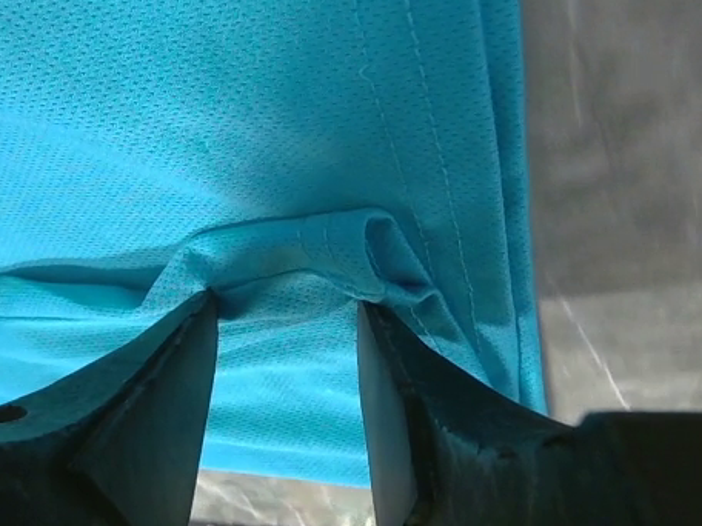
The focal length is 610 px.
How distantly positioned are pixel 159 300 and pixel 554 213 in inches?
3.89

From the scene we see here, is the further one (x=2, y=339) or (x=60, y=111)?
(x=2, y=339)

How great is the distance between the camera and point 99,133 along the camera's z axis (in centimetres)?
11.9

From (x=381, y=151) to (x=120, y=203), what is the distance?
0.06m

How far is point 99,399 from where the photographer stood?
81mm

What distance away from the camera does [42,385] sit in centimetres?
20.7

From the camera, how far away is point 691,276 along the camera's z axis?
12.3cm

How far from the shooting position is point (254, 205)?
0.13 metres

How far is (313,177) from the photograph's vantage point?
0.394 feet

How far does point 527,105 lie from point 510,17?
0.055 ft

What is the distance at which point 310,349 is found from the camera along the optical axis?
6.33 inches

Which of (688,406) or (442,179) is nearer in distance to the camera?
(442,179)

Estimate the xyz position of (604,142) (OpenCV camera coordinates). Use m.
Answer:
(0.042, -0.020, 0.104)

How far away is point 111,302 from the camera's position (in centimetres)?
16.2

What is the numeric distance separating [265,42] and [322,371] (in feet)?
0.32

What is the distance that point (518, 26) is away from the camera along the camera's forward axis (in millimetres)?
89

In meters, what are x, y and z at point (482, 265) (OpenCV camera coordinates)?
(0.027, 0.000, 0.127)

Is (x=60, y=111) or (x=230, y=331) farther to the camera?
(x=230, y=331)

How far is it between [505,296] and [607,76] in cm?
5.2

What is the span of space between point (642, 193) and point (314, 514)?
0.763ft

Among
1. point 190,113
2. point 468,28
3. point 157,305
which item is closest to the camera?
point 468,28

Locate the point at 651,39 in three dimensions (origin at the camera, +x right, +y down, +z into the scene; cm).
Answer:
(4.4, -3.2, 8.9)

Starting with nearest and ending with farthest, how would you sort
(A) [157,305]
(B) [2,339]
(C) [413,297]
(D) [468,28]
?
(D) [468,28] → (C) [413,297] → (A) [157,305] → (B) [2,339]
